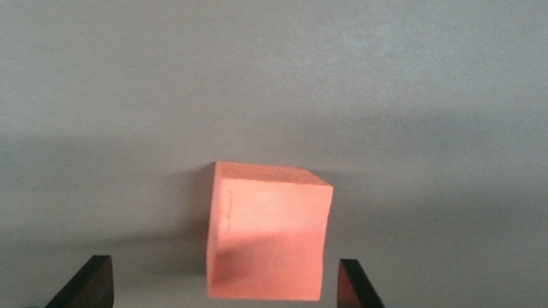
I want to know how far the orange block is from the camera. Use inches. Leave out the unit.
7.5
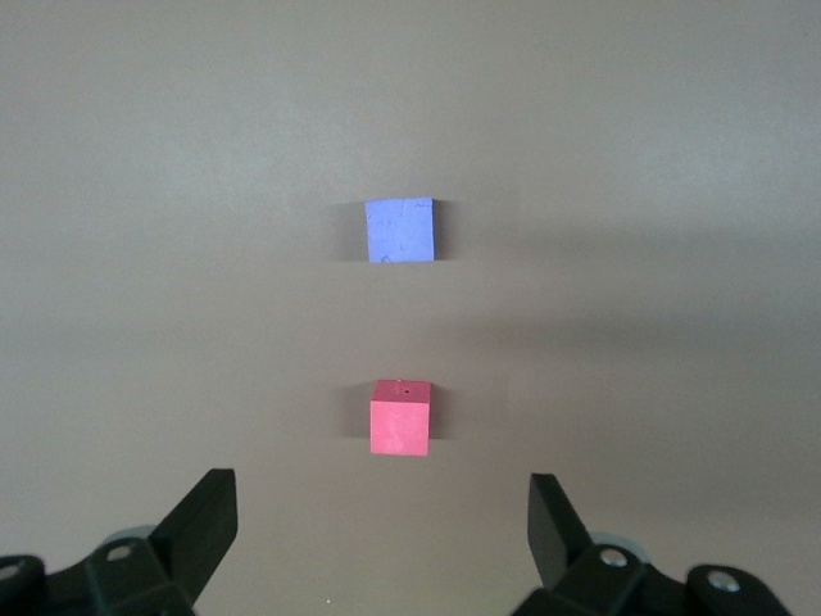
I want to know how far the bluish-purple cube @ (400,223) is from the camera. Use inches. Leave out the unit.
18.2
